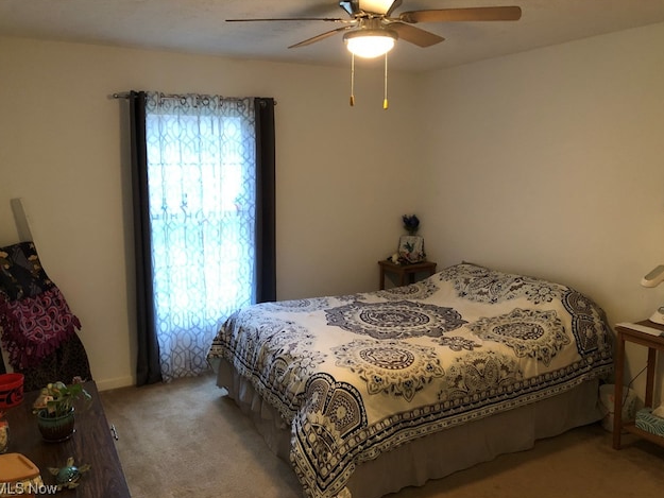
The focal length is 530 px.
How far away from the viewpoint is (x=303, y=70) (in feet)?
13.9

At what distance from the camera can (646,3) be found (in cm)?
264

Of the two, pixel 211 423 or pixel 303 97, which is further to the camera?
pixel 303 97

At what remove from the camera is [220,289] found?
4081 mm

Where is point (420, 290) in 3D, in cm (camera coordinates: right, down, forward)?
(68, 32, 411)

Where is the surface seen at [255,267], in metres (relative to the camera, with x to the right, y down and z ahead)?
(-0.60, 0.14, 4.15)

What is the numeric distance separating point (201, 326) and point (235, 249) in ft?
2.12

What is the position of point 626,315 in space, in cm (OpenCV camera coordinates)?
(184, 42, 332)

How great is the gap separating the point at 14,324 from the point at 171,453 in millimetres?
1234

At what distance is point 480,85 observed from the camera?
164 inches

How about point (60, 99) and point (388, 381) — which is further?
point (60, 99)

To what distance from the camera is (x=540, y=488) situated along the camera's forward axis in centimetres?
268

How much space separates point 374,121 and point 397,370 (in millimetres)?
2634

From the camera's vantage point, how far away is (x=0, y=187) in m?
3.32

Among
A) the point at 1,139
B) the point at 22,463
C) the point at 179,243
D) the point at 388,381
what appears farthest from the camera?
the point at 179,243

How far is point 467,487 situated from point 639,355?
1.45 meters

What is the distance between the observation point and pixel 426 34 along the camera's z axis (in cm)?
260

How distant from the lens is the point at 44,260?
351 cm

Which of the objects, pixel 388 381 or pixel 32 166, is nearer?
pixel 388 381

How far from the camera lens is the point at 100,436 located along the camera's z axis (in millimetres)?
2265

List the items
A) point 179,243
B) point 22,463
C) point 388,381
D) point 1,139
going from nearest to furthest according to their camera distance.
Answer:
1. point 22,463
2. point 388,381
3. point 1,139
4. point 179,243

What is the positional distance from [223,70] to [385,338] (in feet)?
7.58

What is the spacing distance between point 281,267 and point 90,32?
6.99 ft
